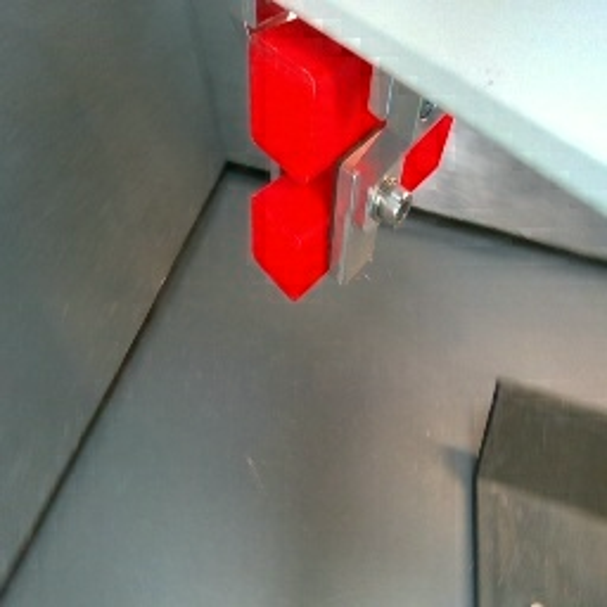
### What is the distance between the camera and the surface at (271,537)? No need to be exact. Use a full sentence.
The surface at (271,537) appears at a camera distance of 0.18 m.

### i need the depth for the surface at (48,247)
No need to be exact. Use a full sentence.
The estimated depth of the surface at (48,247) from the camera is 0.20 m.

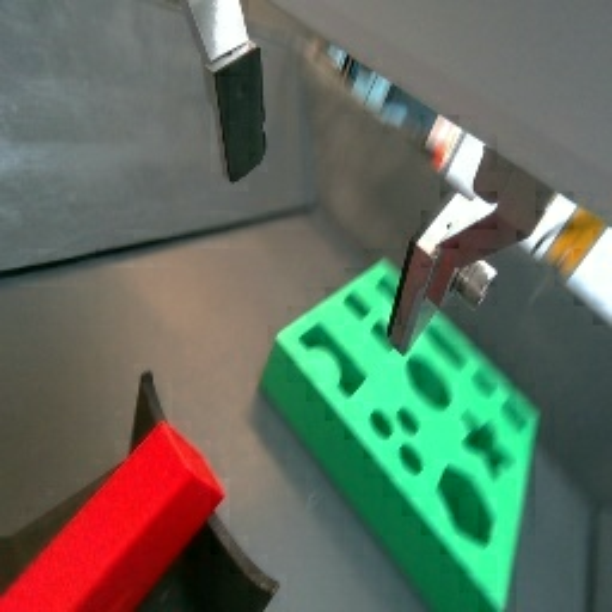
### What is the distance between the camera and the surface at (178,577)? No need to be exact. Use a full sentence.
The surface at (178,577) appears at a camera distance of 0.23 m.

### i need the depth for the surface at (350,565)
No need to be exact. Use a full sentence.
The estimated depth of the surface at (350,565) from the camera is 0.29 m.

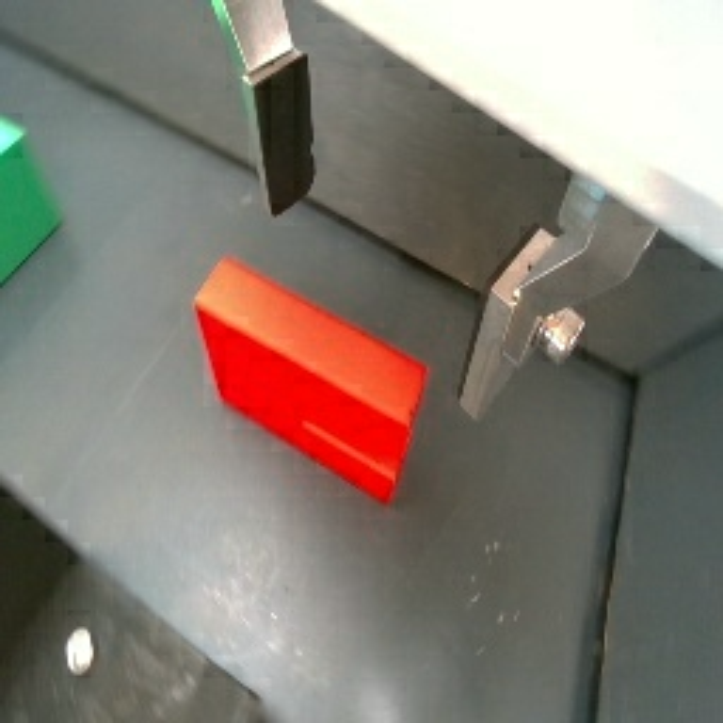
### What is the distance between the camera and the surface at (323,196)? No need to be exact. Use a full sentence.
The surface at (323,196) appears at a camera distance of 0.30 m.

### i need the depth for the surface at (549,179)
No need to be exact. Use a full sentence.
The estimated depth of the surface at (549,179) from the camera is 0.25 m.

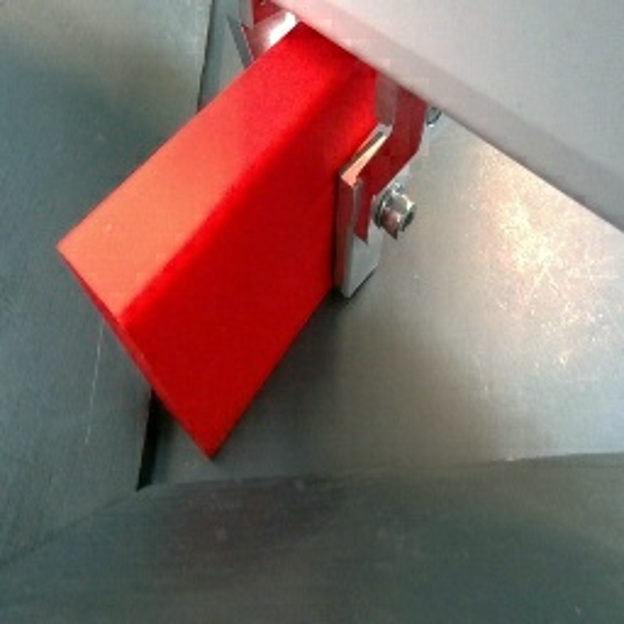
### What is the distance between the camera and the surface at (569,203)? No need to be exact. Use a full sentence.
The surface at (569,203) appears at a camera distance of 0.16 m.

### i need the depth for the surface at (591,364)
No need to be exact. Use a full sentence.
The estimated depth of the surface at (591,364) from the camera is 0.13 m.

